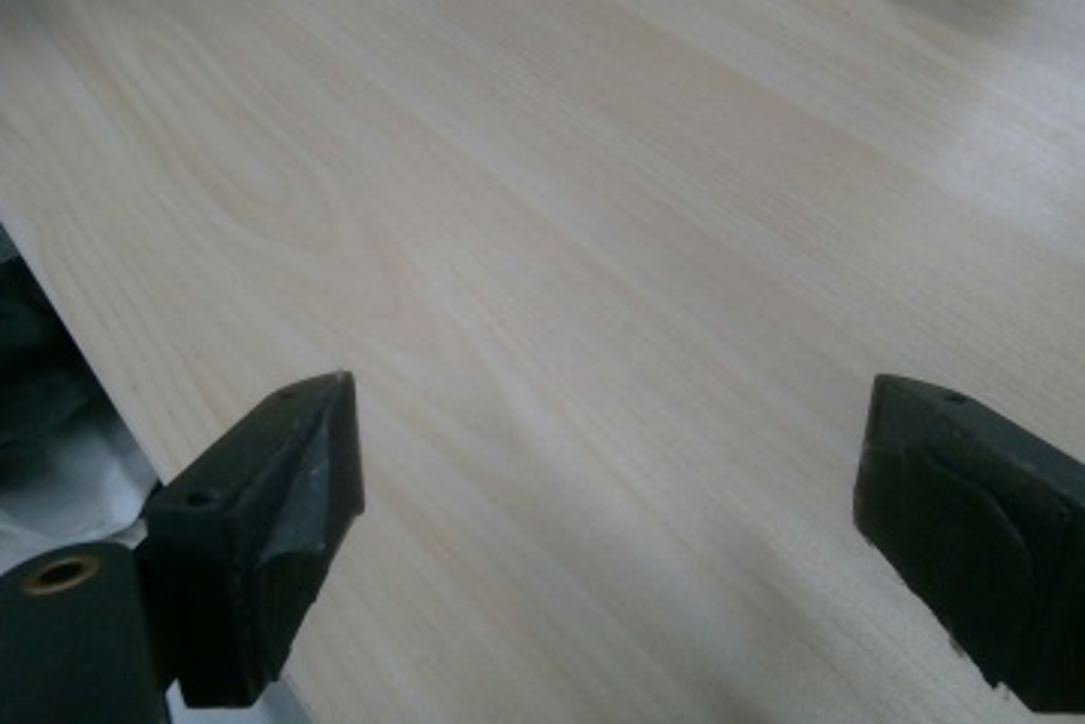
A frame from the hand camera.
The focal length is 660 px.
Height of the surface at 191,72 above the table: 0.0 cm
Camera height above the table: 13.4 cm
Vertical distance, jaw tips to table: 3.2 cm
